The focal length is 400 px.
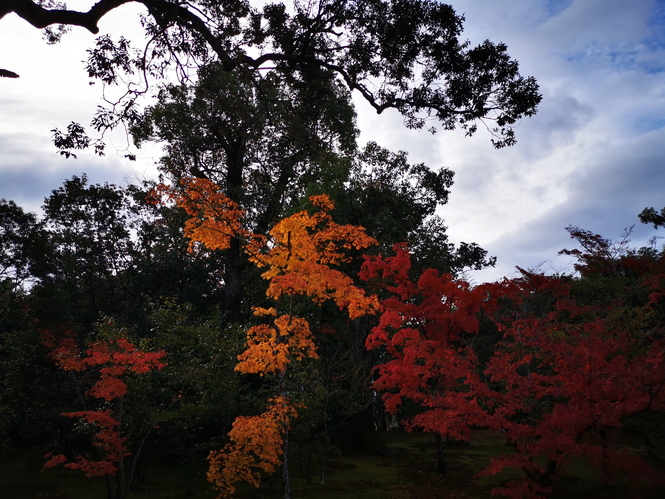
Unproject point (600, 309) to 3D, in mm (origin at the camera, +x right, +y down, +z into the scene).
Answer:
(8366, 1872, 12648)

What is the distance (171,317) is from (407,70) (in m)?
10.5

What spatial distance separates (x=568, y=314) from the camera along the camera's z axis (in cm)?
1656

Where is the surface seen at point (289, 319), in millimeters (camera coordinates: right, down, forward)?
(-1080, 1744, 10086)

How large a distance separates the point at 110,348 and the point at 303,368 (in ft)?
18.3

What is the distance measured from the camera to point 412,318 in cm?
1285

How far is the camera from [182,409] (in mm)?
10984

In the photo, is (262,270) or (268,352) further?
(262,270)

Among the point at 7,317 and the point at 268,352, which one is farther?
the point at 7,317

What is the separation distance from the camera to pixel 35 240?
16922 mm

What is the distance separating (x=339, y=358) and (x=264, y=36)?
41.3 ft

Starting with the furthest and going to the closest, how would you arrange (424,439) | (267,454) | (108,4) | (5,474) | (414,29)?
(424,439)
(5,474)
(267,454)
(414,29)
(108,4)

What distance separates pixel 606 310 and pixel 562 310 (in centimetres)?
425

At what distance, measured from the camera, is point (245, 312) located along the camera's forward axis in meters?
25.5

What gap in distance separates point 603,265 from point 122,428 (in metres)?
19.4

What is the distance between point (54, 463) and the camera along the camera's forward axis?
10.2 metres

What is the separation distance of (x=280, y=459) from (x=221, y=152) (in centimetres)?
1495

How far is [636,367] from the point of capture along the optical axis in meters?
7.31

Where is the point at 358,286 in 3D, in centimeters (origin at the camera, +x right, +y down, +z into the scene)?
(103, 148, 1611)

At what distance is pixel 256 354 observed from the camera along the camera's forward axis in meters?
9.41

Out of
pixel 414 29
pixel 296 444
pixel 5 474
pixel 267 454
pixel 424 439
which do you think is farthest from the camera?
pixel 424 439

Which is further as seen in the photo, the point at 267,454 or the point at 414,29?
the point at 267,454

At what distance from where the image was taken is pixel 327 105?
9625mm
